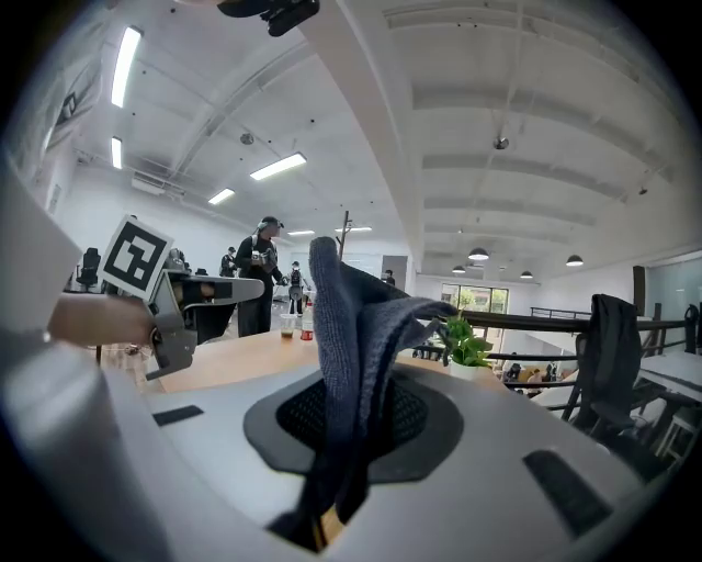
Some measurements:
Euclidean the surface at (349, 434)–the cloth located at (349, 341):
0.05 meters
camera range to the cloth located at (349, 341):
0.08 meters
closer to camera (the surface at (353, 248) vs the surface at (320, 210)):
the surface at (320, 210)
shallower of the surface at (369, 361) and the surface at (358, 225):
the surface at (369, 361)
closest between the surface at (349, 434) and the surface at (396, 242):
the surface at (349, 434)
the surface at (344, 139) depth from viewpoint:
2.52 meters
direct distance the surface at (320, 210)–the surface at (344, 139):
2.85 meters
